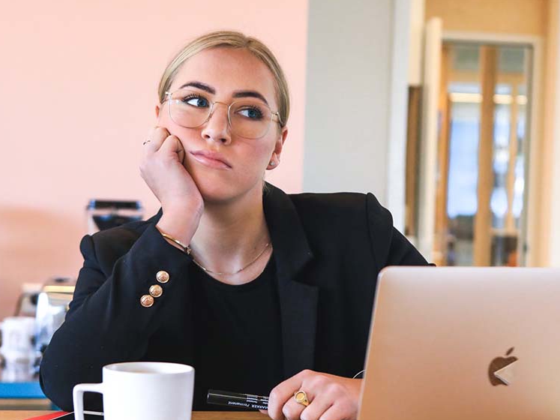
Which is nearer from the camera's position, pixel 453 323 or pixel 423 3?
pixel 453 323

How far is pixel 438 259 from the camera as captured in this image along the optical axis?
4.70 metres

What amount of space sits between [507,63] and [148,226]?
3.66 metres

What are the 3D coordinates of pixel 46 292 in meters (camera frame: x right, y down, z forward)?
(-0.54, 0.19, 1.99)

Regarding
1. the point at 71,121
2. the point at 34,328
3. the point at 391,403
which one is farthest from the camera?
the point at 71,121

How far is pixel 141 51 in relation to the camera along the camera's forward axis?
8.10 ft

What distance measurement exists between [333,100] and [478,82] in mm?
1725

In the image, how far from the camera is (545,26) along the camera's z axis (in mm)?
4517

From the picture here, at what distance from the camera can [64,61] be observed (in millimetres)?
2438

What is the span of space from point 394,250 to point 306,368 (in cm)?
31

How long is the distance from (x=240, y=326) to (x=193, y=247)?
16 centimetres

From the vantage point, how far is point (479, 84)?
464 centimetres

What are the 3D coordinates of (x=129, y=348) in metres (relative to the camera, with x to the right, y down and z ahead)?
(-0.21, 0.19, 1.18)

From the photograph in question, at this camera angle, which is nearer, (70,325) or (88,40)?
(70,325)

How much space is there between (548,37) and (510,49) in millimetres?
192

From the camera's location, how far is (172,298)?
1357 mm

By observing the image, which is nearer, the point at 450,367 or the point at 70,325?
the point at 450,367

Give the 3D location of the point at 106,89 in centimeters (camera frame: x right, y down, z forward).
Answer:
(-49, -34, 246)

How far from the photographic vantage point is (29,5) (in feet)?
7.94

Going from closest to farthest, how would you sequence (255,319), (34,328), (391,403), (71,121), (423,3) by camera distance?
(391,403) < (255,319) < (34,328) < (71,121) < (423,3)

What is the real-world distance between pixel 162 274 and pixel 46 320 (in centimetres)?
96

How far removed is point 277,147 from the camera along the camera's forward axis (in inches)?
60.3

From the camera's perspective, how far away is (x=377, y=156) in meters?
3.16
